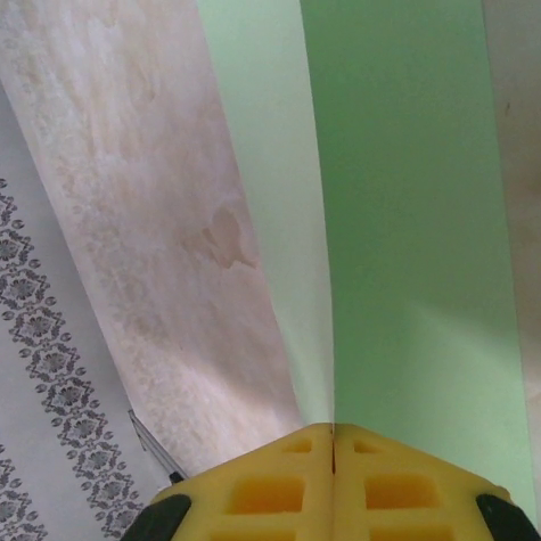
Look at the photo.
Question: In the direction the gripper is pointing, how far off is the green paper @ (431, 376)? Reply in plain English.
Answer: Looks like 0.030m.

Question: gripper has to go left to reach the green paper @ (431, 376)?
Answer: No

